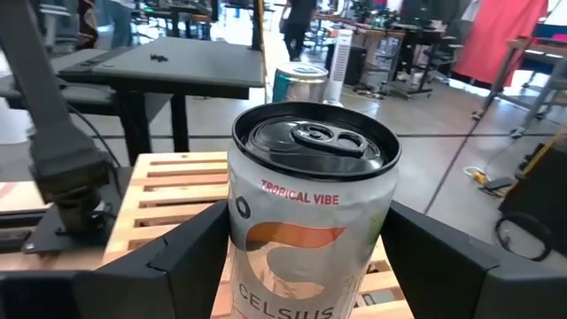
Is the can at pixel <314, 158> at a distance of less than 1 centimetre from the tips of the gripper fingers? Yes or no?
No
